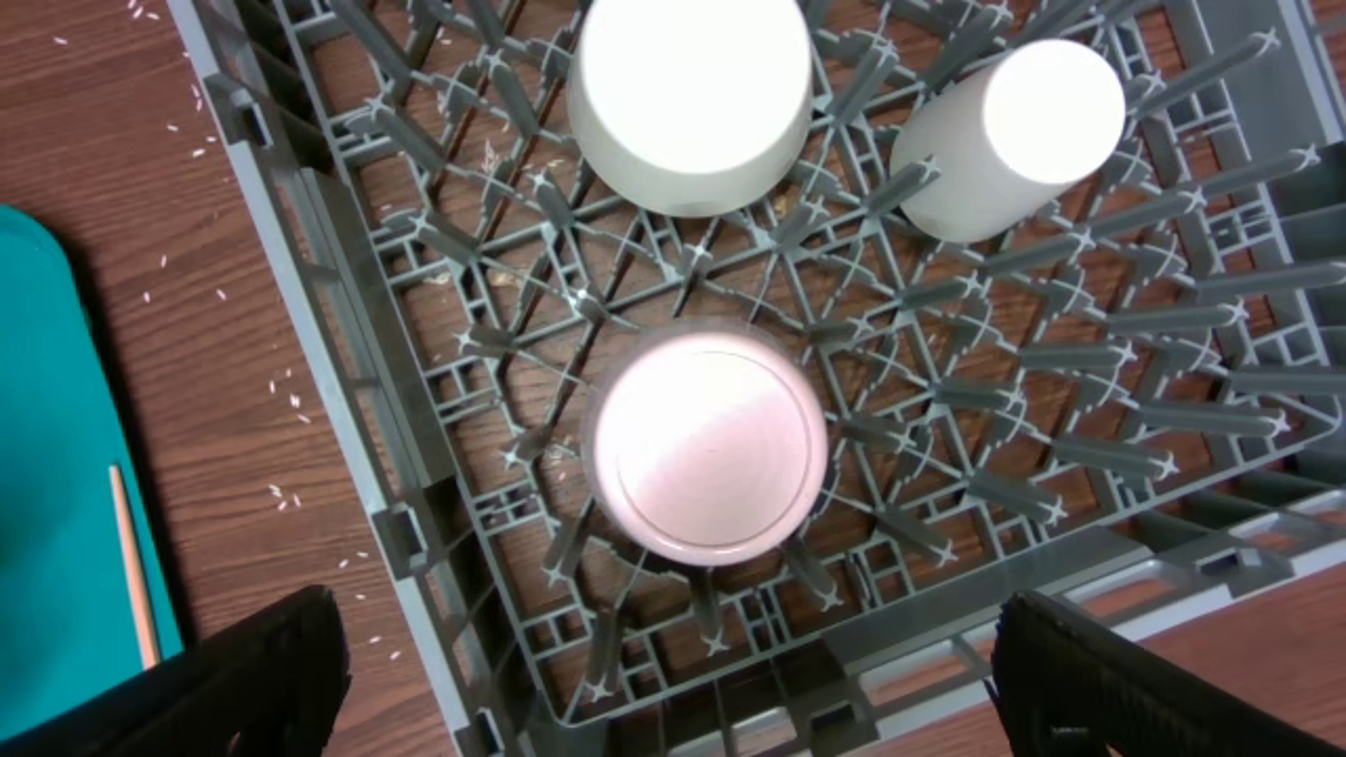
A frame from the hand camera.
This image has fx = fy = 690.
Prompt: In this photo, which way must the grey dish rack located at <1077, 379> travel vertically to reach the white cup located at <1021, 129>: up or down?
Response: up

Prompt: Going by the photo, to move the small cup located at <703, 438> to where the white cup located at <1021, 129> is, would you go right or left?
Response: right

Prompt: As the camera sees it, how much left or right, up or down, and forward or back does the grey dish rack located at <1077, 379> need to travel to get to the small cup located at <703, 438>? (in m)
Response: 0.211 m left, 0.024 m down, 0.091 m back

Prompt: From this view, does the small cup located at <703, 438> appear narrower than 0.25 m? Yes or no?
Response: yes

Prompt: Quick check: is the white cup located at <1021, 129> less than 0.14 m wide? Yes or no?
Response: yes

